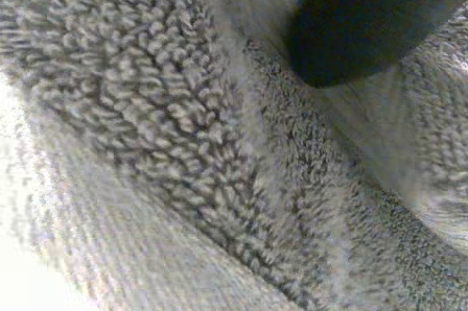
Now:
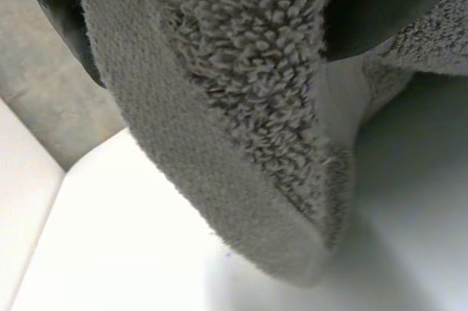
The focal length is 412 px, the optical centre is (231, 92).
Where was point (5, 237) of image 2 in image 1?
out of view
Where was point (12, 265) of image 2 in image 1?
out of view
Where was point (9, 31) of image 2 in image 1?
out of view
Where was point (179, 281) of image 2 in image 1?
out of view
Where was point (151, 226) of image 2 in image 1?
out of view
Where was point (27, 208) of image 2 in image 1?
out of view
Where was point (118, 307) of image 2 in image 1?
out of view
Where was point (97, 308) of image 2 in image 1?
out of view
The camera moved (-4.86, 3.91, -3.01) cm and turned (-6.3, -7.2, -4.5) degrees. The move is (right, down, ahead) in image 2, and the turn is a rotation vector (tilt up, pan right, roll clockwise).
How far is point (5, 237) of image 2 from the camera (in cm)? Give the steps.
In image 1: out of view, so can't triangulate
Depth ≈ 45.0 cm
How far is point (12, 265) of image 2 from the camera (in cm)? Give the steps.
In image 1: out of view, so can't triangulate
Depth ≈ 43.1 cm
